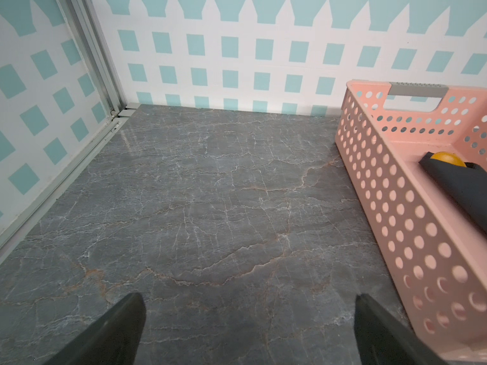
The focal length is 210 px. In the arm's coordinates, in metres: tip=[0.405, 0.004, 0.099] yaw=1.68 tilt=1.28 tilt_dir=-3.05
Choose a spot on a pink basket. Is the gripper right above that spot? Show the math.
Pink basket: at (478, 314)
Going straight down, the gripper lands at: (241, 356)
Error right in the picture ≈ 0.128 m
Error up in the picture ≈ 0.005 m
Picture right, in the arm's axes = (cos(yaw), sin(yaw)) = (cos(1.68), sin(1.68)) = (-0.109, 0.994)
Picture up, in the arm's axes = (-sin(yaw), cos(yaw)) = (-0.994, -0.109)
Move = error right × picture right + error up × picture up = 0.128 × (-0.109, 0.994) + 0.005 × (-0.994, -0.109) = (-0.019, 0.127) m
Goal = tip + move = (0.405, 0.004) + (-0.019, 0.127) = (0.386, 0.131) m
Distance to move = √((-0.019)² + 0.127²) = 0.128 m
Lined up (within 0.02 m)? 0.128 ≥ 0.02, so no
